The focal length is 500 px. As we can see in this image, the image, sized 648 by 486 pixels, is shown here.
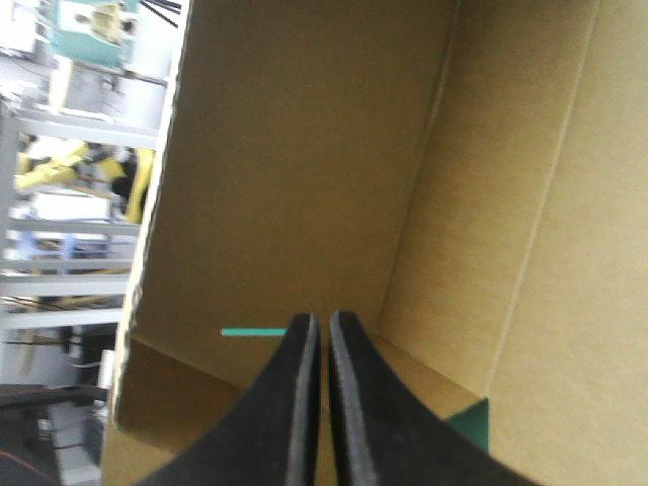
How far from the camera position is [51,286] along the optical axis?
1.502 m

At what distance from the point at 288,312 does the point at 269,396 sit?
0.460 ft

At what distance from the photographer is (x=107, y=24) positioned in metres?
1.533

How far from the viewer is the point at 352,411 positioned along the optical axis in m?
0.077

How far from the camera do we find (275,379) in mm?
86

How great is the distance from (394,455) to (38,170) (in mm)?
2192

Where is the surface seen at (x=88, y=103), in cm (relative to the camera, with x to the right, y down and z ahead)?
(-92.6, -45.9, 202.4)

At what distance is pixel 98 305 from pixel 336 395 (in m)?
1.745

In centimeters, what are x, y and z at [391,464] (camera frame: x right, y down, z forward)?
(0.9, 3.0, 6.2)

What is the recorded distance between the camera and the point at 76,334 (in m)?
1.700

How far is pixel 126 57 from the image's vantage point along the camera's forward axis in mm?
1624

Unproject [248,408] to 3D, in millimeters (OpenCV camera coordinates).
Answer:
(-11, 29, 78)

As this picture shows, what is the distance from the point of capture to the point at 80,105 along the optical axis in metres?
2.012

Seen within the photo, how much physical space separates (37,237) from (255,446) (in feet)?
8.472

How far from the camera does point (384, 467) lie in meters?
0.061

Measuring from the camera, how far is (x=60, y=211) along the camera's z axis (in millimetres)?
2318
